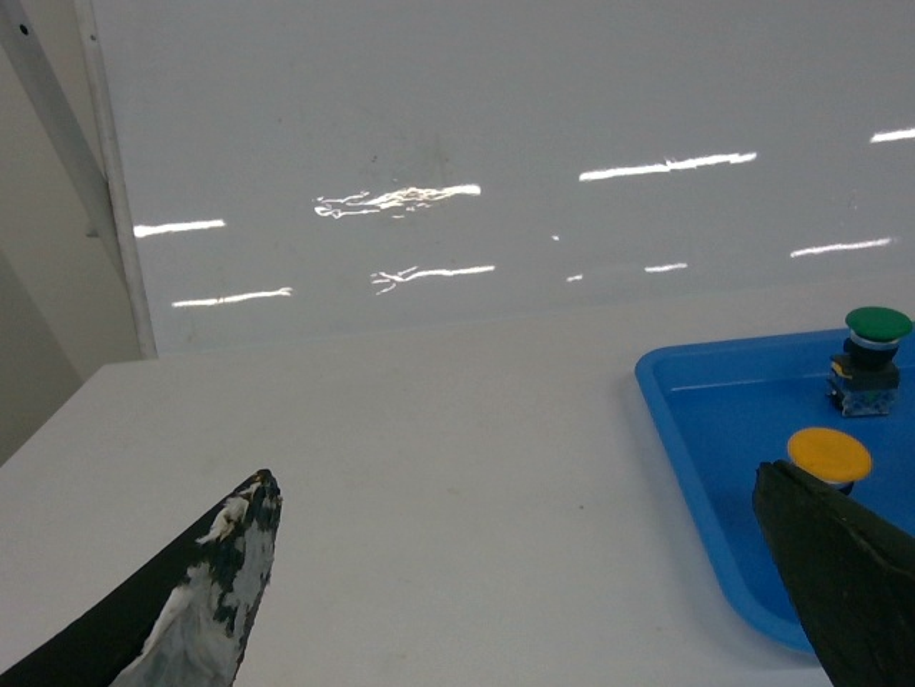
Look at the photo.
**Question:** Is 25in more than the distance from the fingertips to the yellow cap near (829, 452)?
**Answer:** yep

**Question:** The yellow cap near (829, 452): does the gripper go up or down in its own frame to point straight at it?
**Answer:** down

